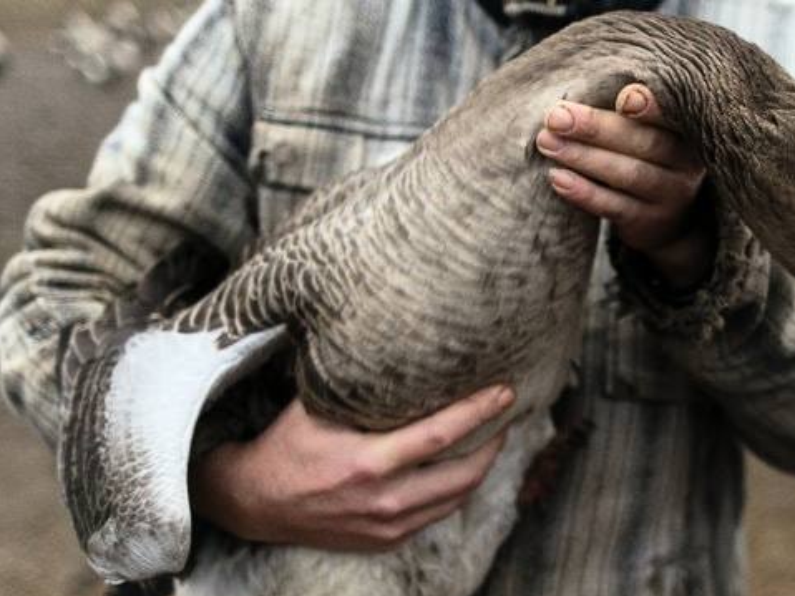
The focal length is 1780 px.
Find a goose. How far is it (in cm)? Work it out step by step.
Location: (430, 337)
Opposite edges: (105, 576), (789, 78)
Apparent span = sqrt((789 - 105)**2 + (576 - 78)**2) = 846 px
Physical span ~ 45.0 cm
Distance = focal length * physical span / apparent span = 1780 * 45.0 / 846 = 94.7 cm
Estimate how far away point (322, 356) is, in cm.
96.5
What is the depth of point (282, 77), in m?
1.029
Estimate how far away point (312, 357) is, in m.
0.971
